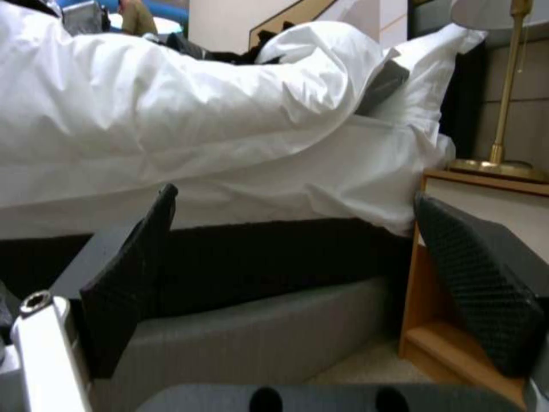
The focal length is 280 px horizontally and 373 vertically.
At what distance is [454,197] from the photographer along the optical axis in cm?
63.5

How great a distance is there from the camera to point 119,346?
0.09m

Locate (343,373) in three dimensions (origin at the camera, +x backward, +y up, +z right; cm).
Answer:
(-68.0, -31.3, 16.9)

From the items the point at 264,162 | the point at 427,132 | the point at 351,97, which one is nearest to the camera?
the point at 264,162

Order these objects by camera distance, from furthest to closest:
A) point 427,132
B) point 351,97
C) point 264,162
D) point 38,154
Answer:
point 427,132, point 351,97, point 264,162, point 38,154

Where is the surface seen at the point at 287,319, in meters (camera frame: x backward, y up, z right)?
(-0.584, -0.180, 0.025)

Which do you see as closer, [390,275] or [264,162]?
[264,162]

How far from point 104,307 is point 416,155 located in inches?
30.11

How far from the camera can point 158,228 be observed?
0.11 meters

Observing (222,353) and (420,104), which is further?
(420,104)

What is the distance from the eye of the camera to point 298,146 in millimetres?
509

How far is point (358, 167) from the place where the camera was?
0.62 meters

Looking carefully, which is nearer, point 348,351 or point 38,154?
point 38,154

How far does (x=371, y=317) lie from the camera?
77.2 centimetres

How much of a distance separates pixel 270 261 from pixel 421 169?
445 millimetres

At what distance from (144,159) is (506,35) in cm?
95.2

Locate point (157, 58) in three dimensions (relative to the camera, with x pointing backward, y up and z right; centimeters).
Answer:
(-41.1, 16.3, -17.5)

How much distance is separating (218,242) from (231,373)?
0.616 feet

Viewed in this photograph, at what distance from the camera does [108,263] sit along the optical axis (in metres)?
0.08

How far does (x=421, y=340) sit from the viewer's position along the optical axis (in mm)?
724

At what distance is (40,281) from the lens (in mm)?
385

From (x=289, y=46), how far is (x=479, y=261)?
687mm

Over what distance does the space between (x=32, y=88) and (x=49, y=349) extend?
0.37 m
